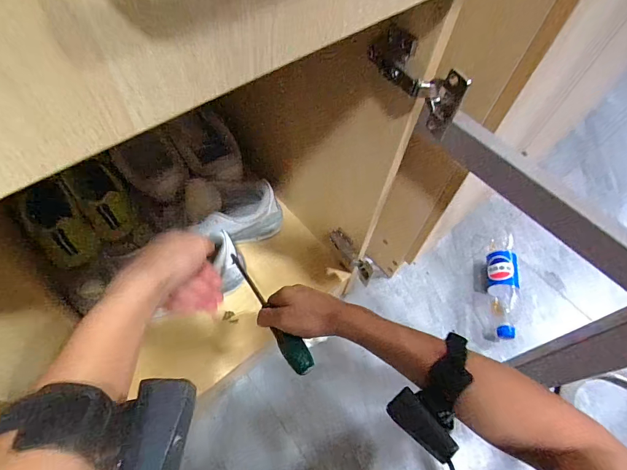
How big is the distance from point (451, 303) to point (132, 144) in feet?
2.10

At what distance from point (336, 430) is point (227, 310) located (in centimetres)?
27.0

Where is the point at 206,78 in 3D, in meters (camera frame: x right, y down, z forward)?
(-0.045, -0.065, 0.158)

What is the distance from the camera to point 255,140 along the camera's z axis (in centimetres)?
66.1

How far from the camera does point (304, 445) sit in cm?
61.6

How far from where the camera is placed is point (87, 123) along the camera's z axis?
137mm

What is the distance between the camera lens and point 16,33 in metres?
0.10

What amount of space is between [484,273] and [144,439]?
71.3 cm

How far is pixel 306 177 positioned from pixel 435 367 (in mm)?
363

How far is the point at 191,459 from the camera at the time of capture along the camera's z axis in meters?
0.58

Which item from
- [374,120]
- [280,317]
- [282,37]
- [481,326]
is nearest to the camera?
[282,37]

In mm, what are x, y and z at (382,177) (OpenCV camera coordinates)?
(83, -70, 455)

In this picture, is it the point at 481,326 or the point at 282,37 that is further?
the point at 481,326

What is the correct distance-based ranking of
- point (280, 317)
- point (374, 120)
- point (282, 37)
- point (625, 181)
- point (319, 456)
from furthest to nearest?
point (625, 181), point (319, 456), point (280, 317), point (374, 120), point (282, 37)

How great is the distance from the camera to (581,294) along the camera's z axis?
0.75 m

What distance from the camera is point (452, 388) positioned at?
0.36m

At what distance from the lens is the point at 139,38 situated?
5.08 inches

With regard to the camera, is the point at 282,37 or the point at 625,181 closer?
the point at 282,37

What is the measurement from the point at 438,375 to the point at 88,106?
360mm

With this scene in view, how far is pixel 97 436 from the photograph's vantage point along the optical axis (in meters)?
0.22

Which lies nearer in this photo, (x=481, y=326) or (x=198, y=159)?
(x=198, y=159)

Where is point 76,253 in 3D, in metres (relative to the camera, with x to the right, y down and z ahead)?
(-0.376, 0.030, 0.604)

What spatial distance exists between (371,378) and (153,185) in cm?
49.6
